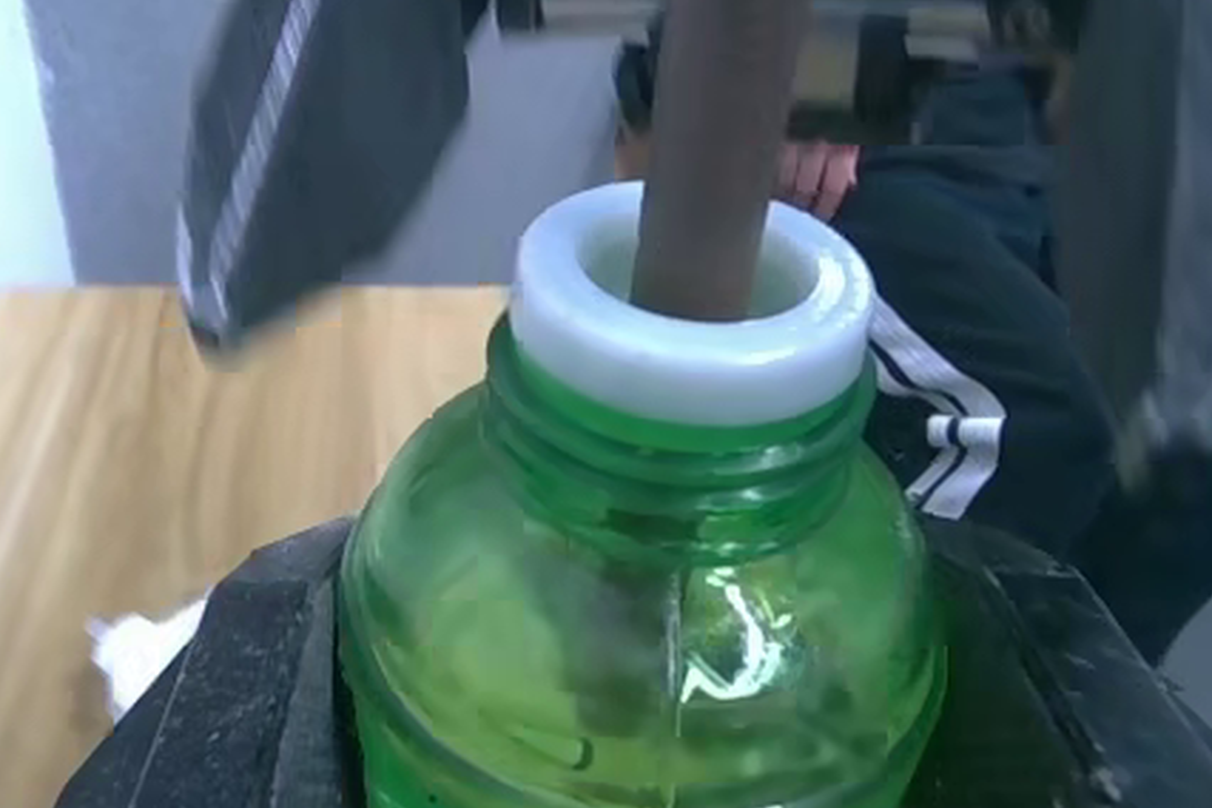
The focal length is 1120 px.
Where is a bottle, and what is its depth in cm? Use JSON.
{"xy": [647, 664], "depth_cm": 6.8}
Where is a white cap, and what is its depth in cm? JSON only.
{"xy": [772, 365], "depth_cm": 6.1}
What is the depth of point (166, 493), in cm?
43.7
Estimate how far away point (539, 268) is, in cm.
6.7
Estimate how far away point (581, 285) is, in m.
0.066
